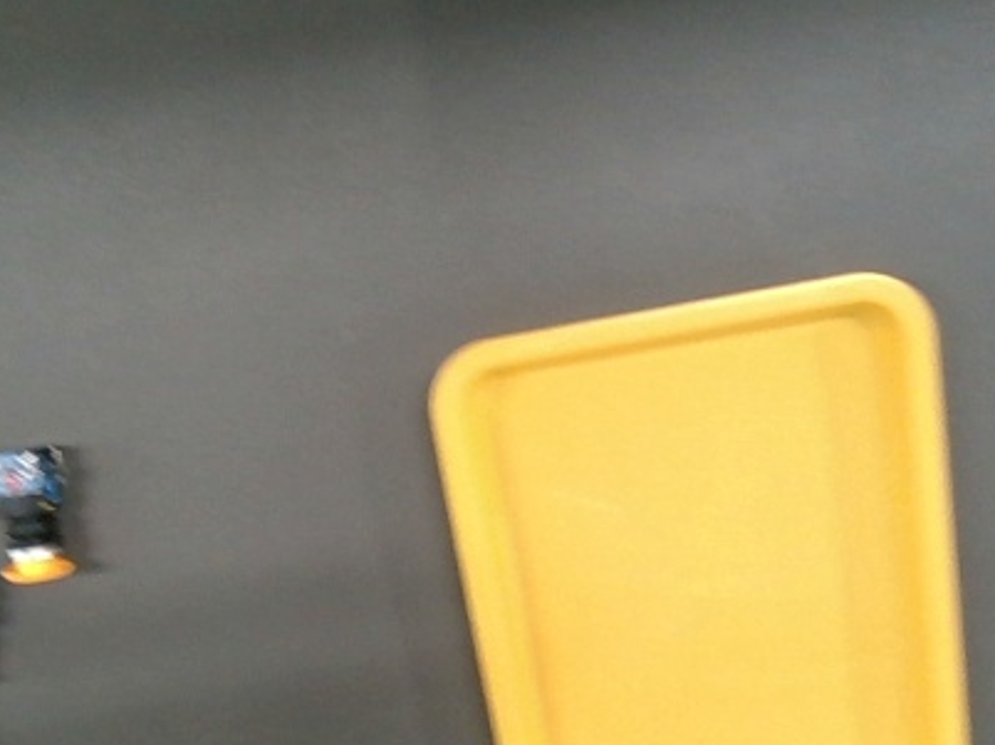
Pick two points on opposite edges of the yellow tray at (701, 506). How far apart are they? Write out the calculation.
Real size ≈ 26.7 cm
Opposite edges: (471, 621), (950, 547)
Size in pixels = sqrt((950 - 471)^2 + (621 - 547)^2) = 485 px
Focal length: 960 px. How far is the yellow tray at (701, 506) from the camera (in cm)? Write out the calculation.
Depth = focal length * real size / size in pixels = 960 * 26.7 / 485 = 52.8 cm
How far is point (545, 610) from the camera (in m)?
0.572
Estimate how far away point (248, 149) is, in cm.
52.7
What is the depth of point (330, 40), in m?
0.510
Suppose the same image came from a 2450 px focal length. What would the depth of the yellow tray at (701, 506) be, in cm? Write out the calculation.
Depth = focal length * real size / size in pixels = 2450 * 26.7 / 485 = 134.9 cm
